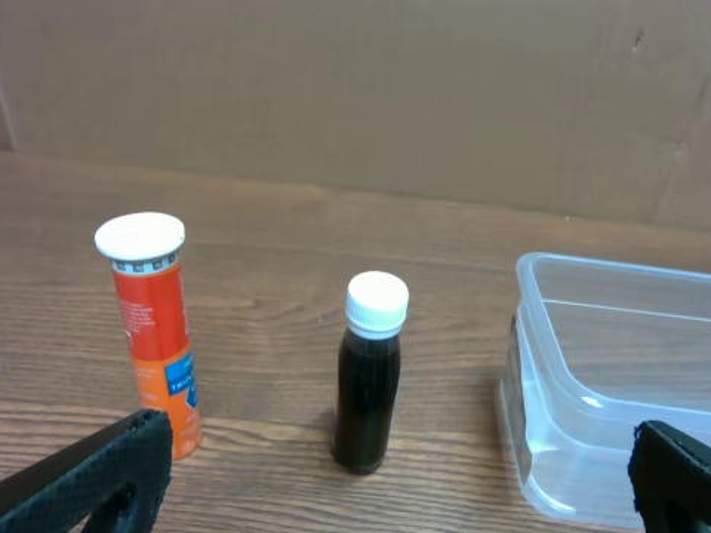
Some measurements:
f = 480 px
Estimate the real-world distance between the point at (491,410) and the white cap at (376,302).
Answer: 148 mm
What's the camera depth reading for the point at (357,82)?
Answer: 549 mm
